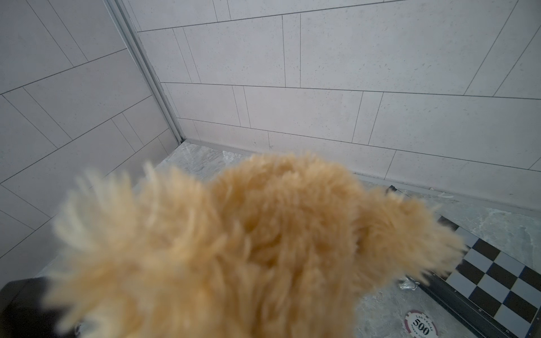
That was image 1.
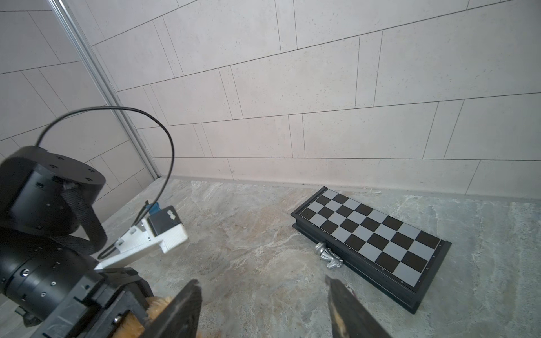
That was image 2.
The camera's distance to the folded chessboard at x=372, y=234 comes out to 35.5 centimetres.
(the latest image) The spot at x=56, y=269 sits 17.6 centimetres from the camera.
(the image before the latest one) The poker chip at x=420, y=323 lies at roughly 28.9 centimetres from the camera.
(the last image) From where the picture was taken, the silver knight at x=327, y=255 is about 36.5 centimetres away.
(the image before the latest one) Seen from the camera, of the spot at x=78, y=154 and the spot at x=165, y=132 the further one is the spot at x=165, y=132.
